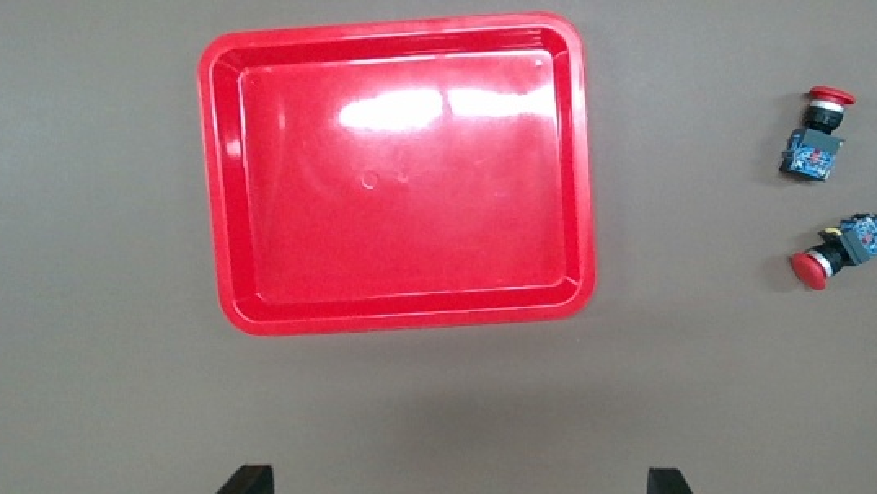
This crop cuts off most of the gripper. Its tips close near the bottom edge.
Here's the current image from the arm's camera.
lateral correction for the red tray @ <396, 165> - left
estimated depth of the red tray @ <396, 165> - 570 mm
